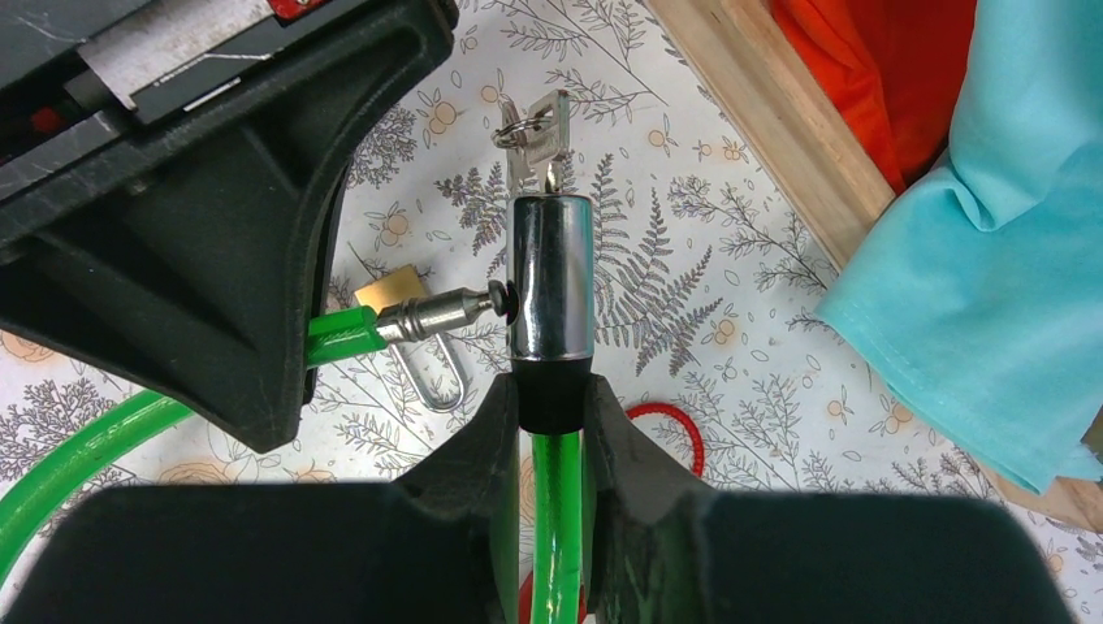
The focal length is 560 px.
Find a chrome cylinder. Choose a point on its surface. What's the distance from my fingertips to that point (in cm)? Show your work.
Where the fingertips would meet: at (553, 387), depth ≈ 14.9 cm
Chrome cylinder: at (549, 217), depth ≈ 13.0 cm
Forward = object depth − fingertip depth = 13.0 − 14.9 = -1.9 cm
Right of the fingertips ≈ -0.1 cm
Down from the fingertips ≈ -4.1 cm
Distance = √(forward² + right² + down²) = √((-1.9)² + (-0.1)² + (-4.1)²) = 4.5 cm
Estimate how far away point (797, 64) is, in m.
0.246
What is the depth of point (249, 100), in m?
0.087
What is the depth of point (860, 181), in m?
0.252
